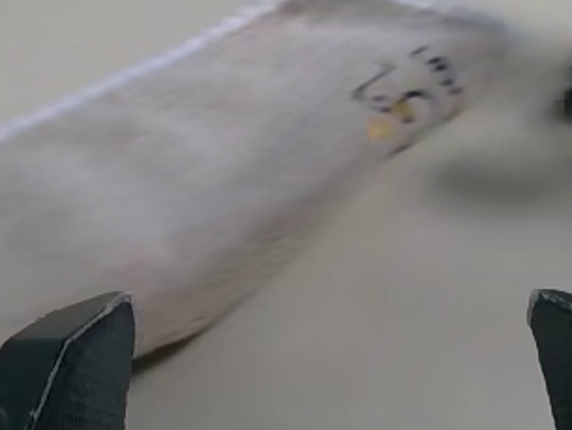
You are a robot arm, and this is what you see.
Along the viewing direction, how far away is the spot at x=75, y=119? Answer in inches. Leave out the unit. 10.0
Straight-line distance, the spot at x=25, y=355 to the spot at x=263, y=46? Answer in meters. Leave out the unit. 0.237
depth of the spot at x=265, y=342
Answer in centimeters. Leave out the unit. 17.8
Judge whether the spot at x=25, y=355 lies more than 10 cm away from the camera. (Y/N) N
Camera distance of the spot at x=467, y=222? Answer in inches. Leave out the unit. 8.5
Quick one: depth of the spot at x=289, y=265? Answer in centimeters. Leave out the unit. 19.8
